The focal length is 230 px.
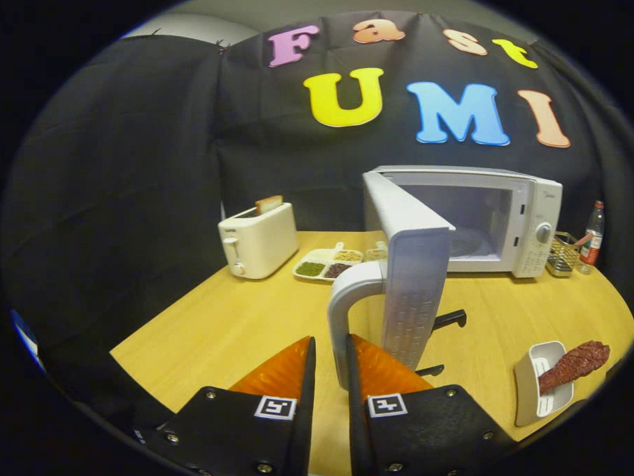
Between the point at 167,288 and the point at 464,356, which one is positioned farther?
the point at 167,288

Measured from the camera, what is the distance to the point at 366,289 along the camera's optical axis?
0.391 feet

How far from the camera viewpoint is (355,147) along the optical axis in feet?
2.506

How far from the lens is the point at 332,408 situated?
0.193 m

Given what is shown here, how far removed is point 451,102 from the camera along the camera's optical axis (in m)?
0.559

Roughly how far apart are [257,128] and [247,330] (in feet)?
2.829

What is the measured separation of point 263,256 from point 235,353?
0.280m

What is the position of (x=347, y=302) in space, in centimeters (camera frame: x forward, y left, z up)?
(12.2, -1.7, -4.2)

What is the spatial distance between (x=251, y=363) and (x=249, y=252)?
11.73 inches

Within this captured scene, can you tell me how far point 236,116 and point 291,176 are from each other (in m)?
0.428

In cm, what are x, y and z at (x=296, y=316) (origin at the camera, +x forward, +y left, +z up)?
(38.7, 3.8, -16.2)

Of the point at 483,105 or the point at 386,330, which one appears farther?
the point at 483,105

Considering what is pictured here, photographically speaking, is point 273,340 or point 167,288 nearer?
point 273,340

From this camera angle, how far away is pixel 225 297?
1.562 feet

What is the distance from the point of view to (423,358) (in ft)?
0.802

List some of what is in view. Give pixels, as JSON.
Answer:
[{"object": "small white dish", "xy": [529, 392]}, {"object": "bottle", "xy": [596, 229]}]

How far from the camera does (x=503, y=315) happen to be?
272 mm

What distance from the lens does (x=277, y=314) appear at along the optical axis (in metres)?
0.399
